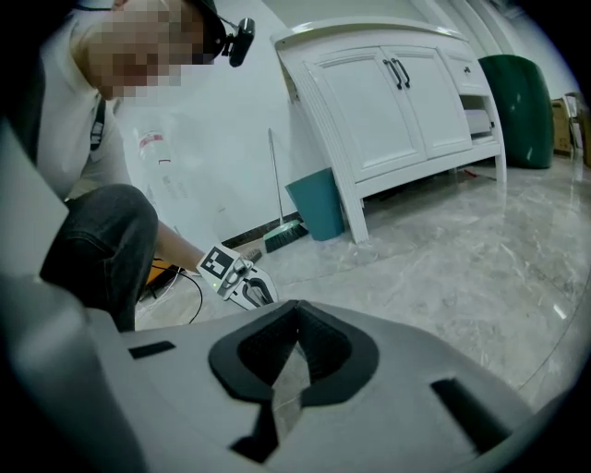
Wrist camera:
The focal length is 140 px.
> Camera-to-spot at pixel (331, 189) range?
The spot at pixel (331, 189) sits about 55.2 cm away.
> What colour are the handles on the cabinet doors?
Black
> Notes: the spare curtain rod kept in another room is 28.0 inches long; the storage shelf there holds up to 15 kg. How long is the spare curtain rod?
28.0 inches
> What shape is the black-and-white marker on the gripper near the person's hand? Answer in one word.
Square
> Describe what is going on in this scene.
A person in a white top and dark trousers is crouching at the left, with a head-mounted device on and a hand-held gripper carrying a black-and-white square marker near their hand. Behind them, cleaning items and a piece of furniture stand along a pale wall on a shiny, marbled floor. Part of another gripper fills the bottom of the view.
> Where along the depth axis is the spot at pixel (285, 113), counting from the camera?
73.9 cm.
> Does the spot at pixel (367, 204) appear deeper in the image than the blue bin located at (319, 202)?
yep
